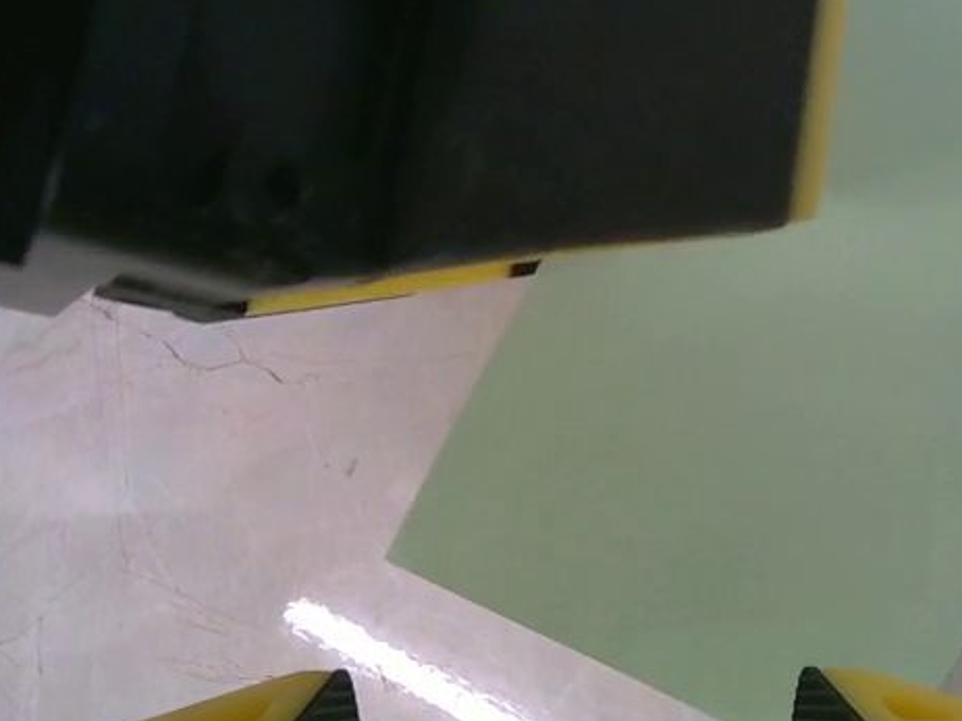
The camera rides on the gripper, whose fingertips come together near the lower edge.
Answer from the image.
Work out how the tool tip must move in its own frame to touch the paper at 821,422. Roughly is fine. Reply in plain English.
The displacement from the fingertips to the paper at 821,422 in the end-effector frame is 0.05 m right, 0.00 m up and 0.07 m forward.
